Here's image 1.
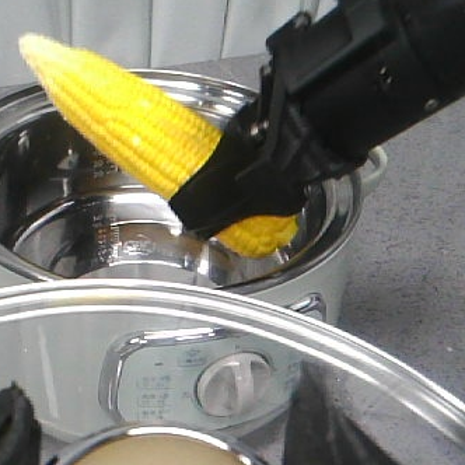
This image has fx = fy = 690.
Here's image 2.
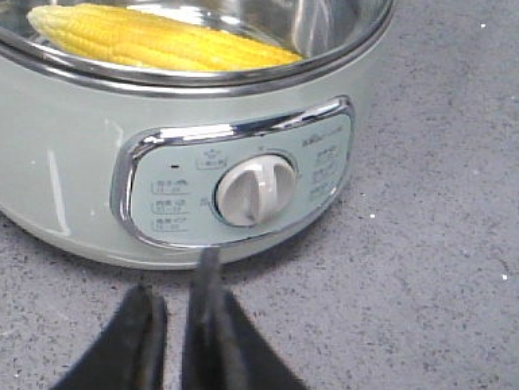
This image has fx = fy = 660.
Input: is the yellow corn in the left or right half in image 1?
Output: left
